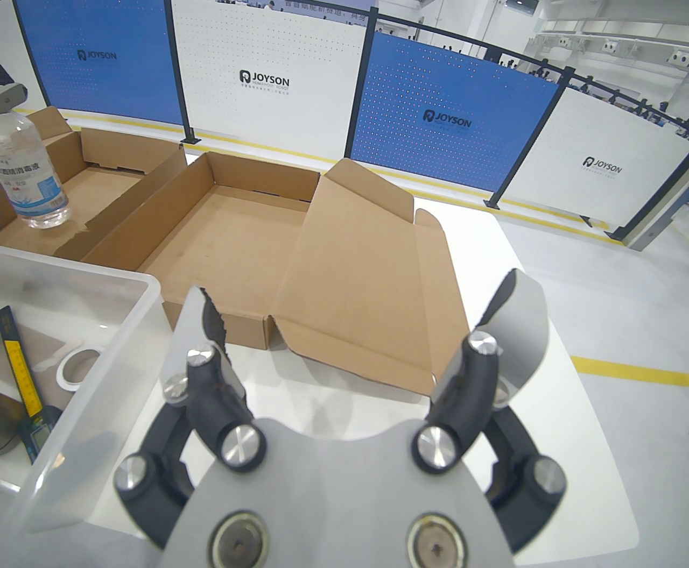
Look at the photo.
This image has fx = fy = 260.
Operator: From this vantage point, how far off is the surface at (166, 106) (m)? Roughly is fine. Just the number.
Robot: 2.2
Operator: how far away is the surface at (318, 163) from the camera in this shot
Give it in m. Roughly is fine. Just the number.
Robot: 2.4
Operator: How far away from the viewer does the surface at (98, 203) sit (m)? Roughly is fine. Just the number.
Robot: 0.4
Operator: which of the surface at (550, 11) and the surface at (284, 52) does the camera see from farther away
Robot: surface at (550, 11)
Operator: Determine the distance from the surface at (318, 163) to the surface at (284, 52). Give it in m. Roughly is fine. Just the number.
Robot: 0.8
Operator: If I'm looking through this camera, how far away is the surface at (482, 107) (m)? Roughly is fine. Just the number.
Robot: 1.9
